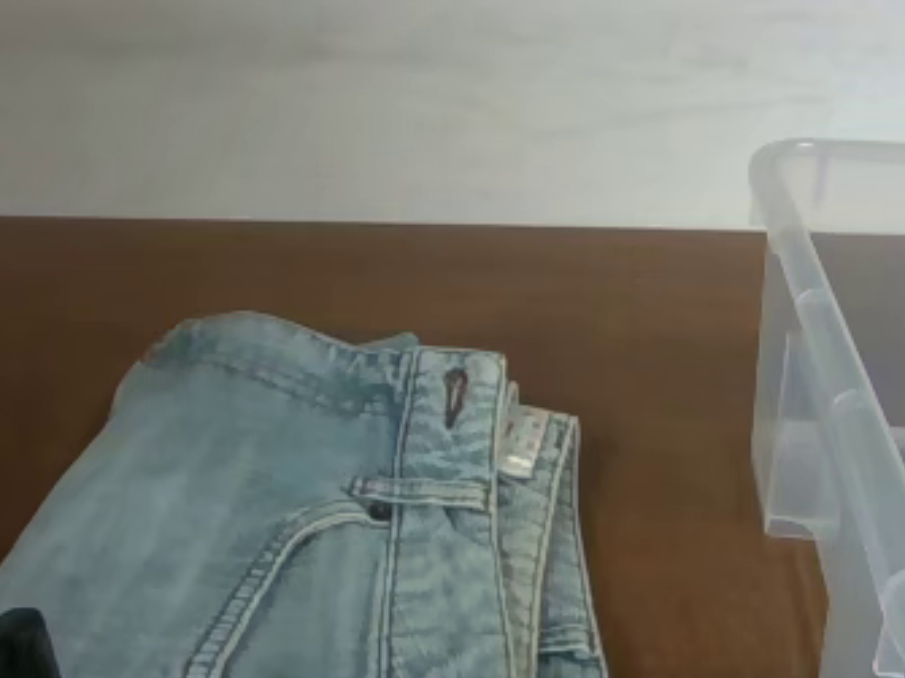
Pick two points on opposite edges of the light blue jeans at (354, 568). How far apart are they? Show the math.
Physical span: about 19.8 cm
Edges: (1, 565), (585, 570)
Span in the image = sqrt((585 - 1)^2 + (570 - 565)^2) = 584 px
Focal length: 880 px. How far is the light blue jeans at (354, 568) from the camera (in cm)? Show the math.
Depth = focal length * physical span / span in the image = 880 * 19.8 / 584 = 29.8 cm
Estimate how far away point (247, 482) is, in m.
0.325
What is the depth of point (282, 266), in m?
0.579
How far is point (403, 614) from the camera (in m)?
0.273
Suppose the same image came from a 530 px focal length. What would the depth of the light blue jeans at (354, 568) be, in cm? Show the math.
Depth = focal length * physical span / span in the image = 530 * 19.8 / 584 = 18.0 cm
